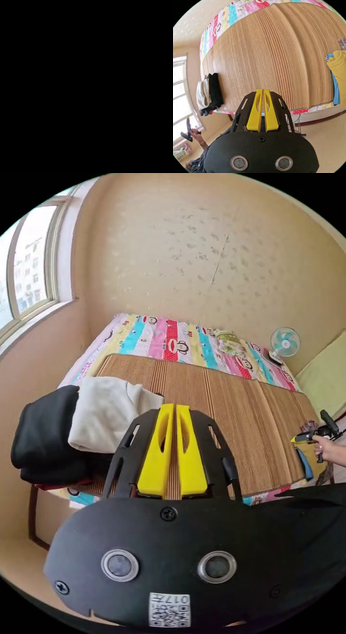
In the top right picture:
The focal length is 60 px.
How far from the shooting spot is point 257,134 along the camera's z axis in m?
0.045

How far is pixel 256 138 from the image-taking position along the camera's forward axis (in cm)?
4.1

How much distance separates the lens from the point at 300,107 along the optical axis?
27.1cm

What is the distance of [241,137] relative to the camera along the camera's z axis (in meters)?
0.042

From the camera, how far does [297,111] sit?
283 millimetres

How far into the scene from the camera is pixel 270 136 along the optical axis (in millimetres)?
43

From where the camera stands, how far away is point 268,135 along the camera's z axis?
0.043 meters

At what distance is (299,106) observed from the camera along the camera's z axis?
0.891ft
